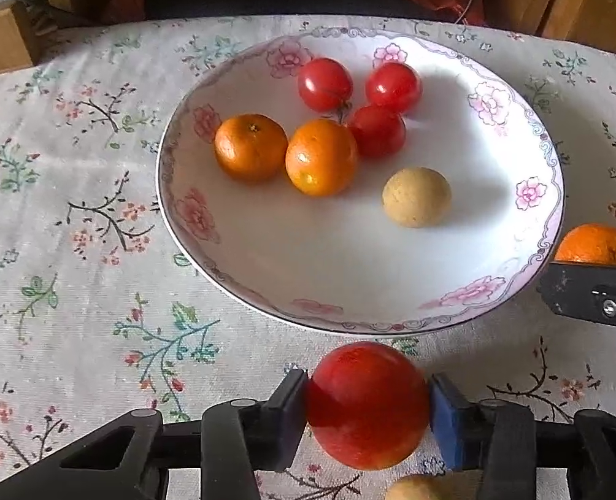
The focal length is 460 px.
Q: Estimate the true distance between pixel 612,275 and pixel 595,459.
A: Around 72 mm.
Q: Pixel 612,275 and pixel 311,72: which is further from the camera?
A: Pixel 311,72 is the farther one.
Q: What is the distance between pixel 311,72 and pixel 72,42, measured point to point?
A: Straight line: 223 mm.
Q: Pixel 595,459 is it farther from camera than pixel 411,411?
A: No
Q: Would you say pixel 597,346 lies more than 80 mm from where the camera is?
A: Yes
